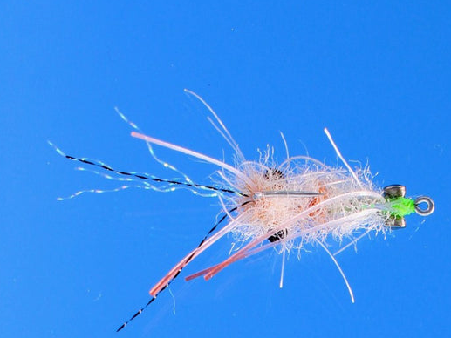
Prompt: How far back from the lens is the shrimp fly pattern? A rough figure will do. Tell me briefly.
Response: It's about 132 mm away.

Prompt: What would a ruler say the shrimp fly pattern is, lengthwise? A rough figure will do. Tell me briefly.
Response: 59 mm.

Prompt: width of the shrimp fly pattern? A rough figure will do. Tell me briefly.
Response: Around 23 mm across.

